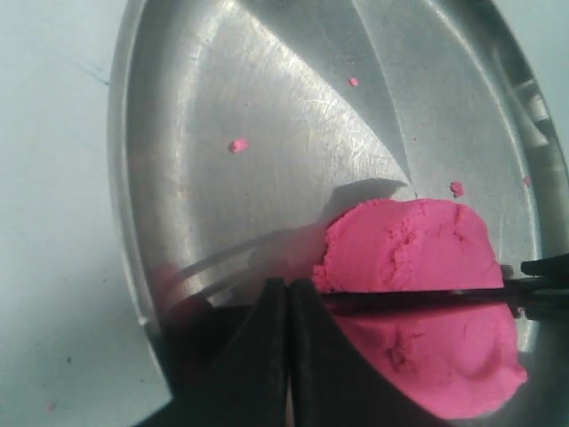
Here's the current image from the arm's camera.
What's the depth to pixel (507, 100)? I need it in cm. 24.4
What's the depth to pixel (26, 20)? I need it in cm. 10.9
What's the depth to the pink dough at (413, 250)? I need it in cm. 13.8
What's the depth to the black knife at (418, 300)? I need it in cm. 13.8
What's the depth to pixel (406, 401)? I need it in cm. 6.5
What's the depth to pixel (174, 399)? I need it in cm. 6.5
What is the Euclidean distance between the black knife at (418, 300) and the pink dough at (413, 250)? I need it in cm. 1.6
